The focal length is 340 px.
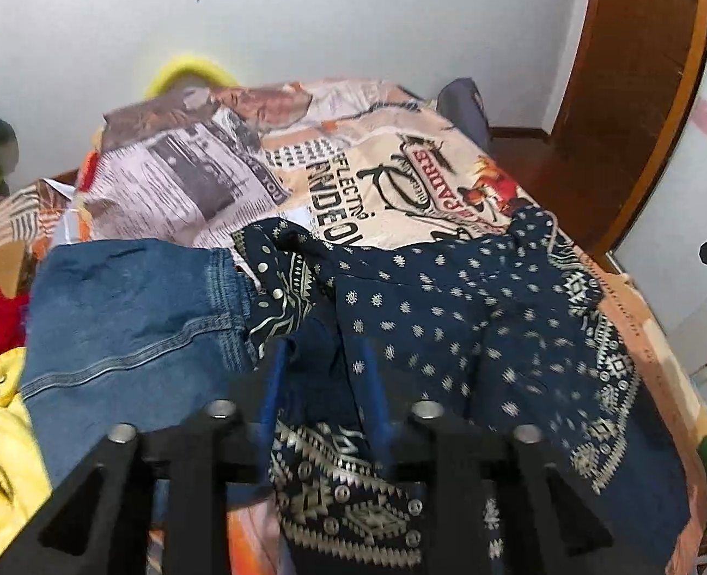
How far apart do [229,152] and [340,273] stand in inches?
12.99

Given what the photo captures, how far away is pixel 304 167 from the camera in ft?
1.740

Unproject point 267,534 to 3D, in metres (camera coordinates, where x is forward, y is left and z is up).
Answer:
(0.228, 0.069, -0.220)

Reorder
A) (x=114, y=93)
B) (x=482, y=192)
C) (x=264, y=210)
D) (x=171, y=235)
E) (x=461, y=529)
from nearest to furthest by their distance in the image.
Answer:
(x=461, y=529) → (x=171, y=235) → (x=264, y=210) → (x=482, y=192) → (x=114, y=93)

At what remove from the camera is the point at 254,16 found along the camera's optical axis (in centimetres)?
88.8

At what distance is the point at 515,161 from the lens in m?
1.626

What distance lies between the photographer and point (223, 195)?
0.449 m

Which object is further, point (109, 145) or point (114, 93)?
point (114, 93)

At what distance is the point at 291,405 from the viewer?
225 millimetres

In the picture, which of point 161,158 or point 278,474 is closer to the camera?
point 278,474

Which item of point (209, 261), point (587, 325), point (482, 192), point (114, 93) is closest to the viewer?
point (209, 261)

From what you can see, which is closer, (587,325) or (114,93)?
(587,325)

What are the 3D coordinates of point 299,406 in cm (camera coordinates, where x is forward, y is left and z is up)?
(22.8, 3.7, -8.6)

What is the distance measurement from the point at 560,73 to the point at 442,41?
0.981m

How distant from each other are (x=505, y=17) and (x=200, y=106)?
1.625 meters

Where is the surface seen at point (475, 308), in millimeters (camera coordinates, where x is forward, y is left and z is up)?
(310, -118, -22)

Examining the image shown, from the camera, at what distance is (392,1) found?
3.243ft

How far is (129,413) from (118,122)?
0.479 metres

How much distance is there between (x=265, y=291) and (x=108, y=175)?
324mm

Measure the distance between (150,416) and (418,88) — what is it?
5.402 feet

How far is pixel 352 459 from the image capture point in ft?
0.777

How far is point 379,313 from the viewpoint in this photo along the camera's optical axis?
0.931 ft

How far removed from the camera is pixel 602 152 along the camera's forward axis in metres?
1.452
